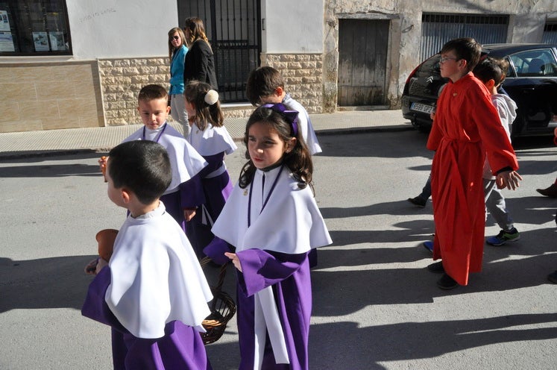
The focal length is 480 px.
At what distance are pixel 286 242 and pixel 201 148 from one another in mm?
1698

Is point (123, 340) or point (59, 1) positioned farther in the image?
point (59, 1)

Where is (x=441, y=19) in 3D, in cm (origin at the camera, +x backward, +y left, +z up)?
(-1198, -404, 412)

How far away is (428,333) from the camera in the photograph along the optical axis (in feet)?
10.5

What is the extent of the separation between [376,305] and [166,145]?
74.0 inches

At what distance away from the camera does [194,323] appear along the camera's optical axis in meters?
1.95

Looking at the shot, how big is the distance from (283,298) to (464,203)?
1777 millimetres

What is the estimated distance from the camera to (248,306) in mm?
2432

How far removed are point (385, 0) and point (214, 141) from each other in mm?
8910

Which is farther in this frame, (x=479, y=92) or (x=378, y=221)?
(x=378, y=221)

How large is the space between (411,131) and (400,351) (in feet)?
24.0

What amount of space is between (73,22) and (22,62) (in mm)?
1173

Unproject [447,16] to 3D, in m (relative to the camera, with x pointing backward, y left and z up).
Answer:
(-12.01, -4.20, 4.21)

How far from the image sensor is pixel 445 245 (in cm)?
360

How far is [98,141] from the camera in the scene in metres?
8.43

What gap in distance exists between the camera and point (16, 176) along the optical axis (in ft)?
21.9

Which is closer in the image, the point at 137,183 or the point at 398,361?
the point at 137,183

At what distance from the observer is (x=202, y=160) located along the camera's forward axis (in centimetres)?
338

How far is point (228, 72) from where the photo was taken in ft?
36.0

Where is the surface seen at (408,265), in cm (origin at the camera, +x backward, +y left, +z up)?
(-411, -111, -69)

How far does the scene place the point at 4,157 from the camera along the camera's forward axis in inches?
296

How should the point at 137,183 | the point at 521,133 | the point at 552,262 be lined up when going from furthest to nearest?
the point at 521,133 > the point at 552,262 > the point at 137,183

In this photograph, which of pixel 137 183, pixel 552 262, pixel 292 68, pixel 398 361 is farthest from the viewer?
pixel 292 68
